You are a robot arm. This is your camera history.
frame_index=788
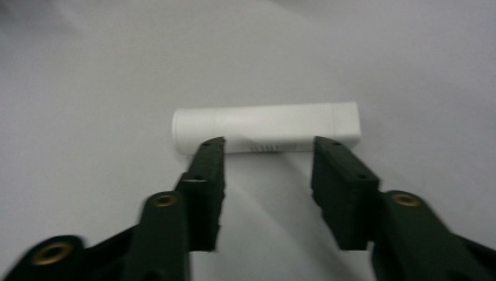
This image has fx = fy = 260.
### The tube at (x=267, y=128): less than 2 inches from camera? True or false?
false

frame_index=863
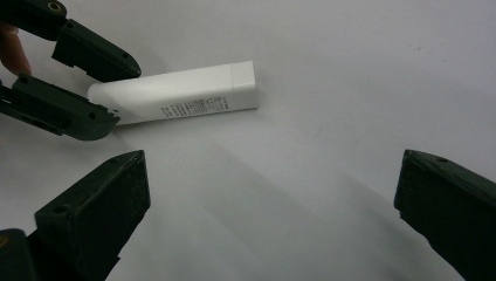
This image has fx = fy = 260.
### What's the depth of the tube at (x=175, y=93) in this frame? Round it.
around 5 inches

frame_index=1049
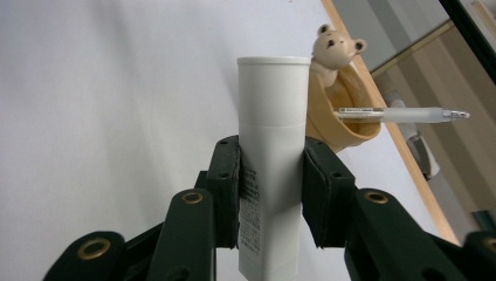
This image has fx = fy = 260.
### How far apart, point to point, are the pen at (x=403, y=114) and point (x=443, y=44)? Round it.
around 52 inches

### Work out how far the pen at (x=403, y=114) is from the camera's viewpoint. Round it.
around 7 inches

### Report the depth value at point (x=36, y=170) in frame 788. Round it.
around 6 inches

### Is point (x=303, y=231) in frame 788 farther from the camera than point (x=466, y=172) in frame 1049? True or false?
false

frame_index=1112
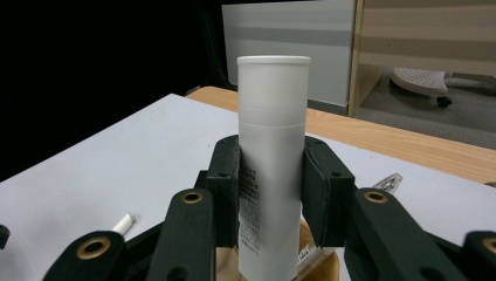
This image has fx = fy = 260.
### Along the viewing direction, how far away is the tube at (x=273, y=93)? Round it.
around 3 inches

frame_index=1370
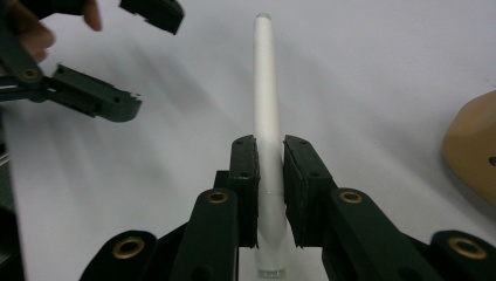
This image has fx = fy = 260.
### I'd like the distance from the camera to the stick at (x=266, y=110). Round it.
around 4 inches

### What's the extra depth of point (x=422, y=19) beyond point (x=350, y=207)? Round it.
around 6 inches

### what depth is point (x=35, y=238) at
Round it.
around 7 inches

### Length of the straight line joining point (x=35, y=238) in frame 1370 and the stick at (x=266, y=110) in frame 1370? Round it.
around 8 inches

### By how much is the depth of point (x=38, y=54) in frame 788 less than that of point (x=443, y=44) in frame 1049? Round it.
38 inches

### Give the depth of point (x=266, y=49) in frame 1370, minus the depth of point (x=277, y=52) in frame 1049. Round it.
-7 inches

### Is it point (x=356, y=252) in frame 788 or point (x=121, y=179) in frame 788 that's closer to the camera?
point (x=356, y=252) in frame 788

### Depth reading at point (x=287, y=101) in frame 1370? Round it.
around 8 inches

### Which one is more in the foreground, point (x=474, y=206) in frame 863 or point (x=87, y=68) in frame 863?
point (x=474, y=206) in frame 863

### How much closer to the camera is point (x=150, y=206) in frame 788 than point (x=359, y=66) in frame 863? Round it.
3 inches

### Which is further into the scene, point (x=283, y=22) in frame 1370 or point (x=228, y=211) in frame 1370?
point (x=283, y=22) in frame 1370

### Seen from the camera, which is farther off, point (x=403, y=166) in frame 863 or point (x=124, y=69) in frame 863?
point (x=124, y=69) in frame 863

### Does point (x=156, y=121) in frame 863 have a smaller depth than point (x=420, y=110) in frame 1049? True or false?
true

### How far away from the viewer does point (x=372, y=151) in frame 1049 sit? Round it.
around 13 inches

